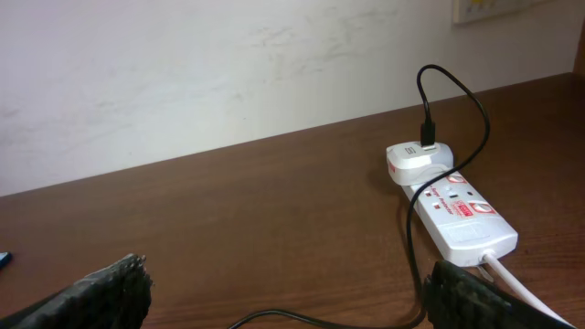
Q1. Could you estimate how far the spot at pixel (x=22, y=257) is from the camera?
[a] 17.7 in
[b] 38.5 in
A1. [a] 17.7 in

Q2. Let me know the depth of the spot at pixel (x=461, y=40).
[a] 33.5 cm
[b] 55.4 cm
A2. [b] 55.4 cm

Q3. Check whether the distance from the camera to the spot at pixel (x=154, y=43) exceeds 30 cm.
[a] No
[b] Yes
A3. [b] Yes

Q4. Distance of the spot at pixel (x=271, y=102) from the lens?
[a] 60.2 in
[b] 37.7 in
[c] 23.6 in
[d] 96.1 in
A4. [c] 23.6 in

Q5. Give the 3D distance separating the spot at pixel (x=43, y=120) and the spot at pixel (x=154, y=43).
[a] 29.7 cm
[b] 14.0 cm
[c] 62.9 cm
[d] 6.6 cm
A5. [a] 29.7 cm

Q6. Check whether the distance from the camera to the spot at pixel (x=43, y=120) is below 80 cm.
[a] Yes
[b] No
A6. [a] Yes

